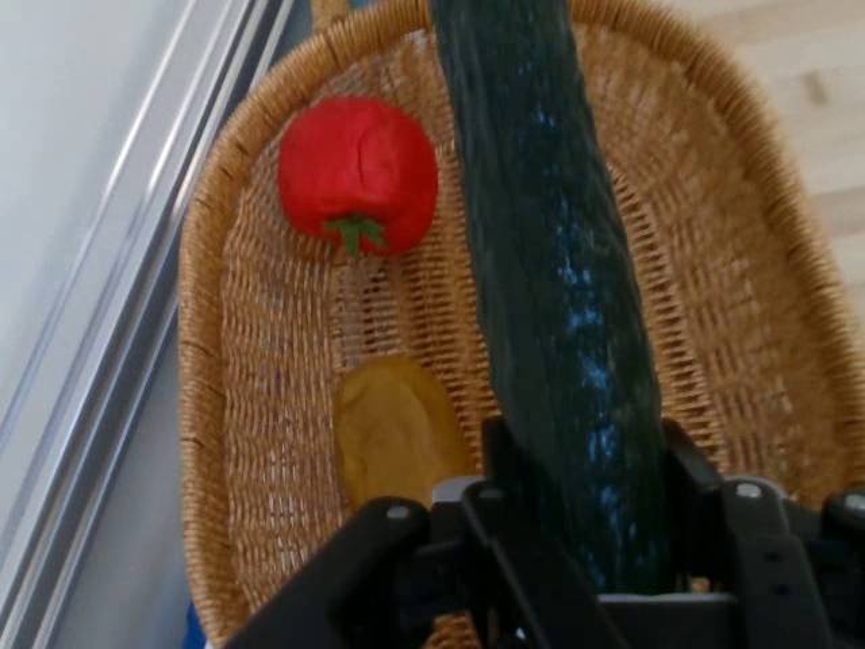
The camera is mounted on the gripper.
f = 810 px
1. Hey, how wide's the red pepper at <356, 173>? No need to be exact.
7 cm
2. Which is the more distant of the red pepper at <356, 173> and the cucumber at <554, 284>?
the red pepper
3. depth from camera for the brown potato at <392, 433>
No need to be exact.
32 cm
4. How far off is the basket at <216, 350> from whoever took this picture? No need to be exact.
36 cm
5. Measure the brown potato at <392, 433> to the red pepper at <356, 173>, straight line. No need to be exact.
12 cm
